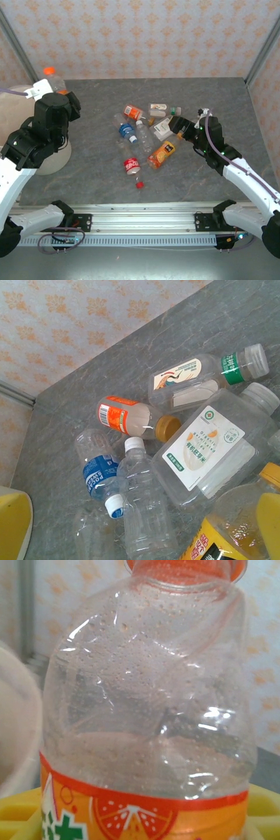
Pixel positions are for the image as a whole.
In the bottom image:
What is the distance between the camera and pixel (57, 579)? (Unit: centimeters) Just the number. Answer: 55.2
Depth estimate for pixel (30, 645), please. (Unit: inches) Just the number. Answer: 27.2
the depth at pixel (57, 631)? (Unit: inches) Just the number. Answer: 25.6
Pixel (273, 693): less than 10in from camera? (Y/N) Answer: N
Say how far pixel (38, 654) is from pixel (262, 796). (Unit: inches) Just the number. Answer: 29.7
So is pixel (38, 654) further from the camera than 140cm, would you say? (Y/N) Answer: N
